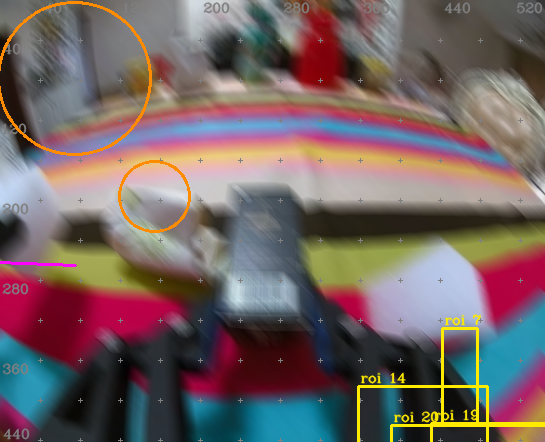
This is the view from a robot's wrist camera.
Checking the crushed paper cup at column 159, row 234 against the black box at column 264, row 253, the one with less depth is the black box.
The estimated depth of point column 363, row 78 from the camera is 59 cm.
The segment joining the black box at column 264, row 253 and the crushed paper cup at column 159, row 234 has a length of 7 cm.
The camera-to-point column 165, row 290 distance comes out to 15 cm.
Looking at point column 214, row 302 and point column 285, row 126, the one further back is point column 285, row 126.
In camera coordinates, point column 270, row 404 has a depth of 10 cm.
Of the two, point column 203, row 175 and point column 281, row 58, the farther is point column 281, row 58.
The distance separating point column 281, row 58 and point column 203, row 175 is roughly 215 cm.
